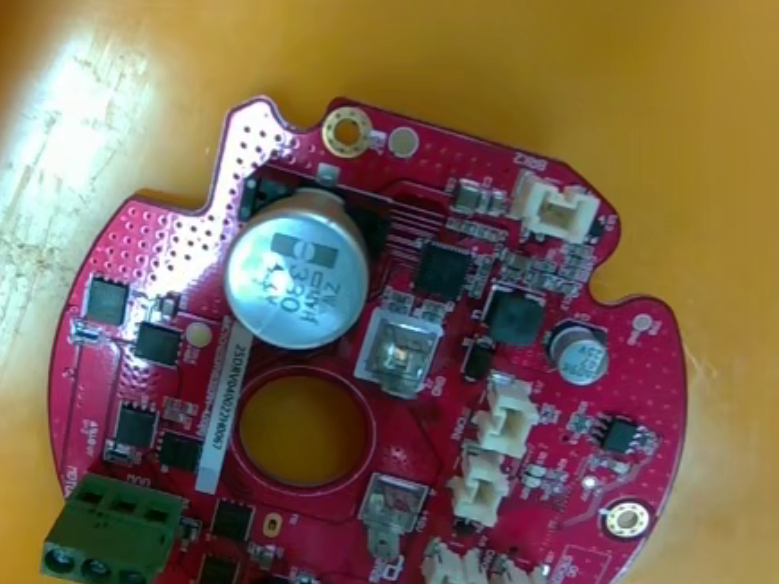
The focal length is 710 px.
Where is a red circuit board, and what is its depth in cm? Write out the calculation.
Position in the image: (563, 522)
Edge pixels: (63, 313), (668, 490)
Apparent size = √((668 − 63)² + (490 − 313)²) = 630 px
Actual size ≈ 9.1 cm
Depth = focal length × actual size / apparent size = 710 × 9.1 / 630 = 10.3 cm
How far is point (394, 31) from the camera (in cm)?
8.9
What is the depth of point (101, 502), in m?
0.102
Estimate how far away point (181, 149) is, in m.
0.093
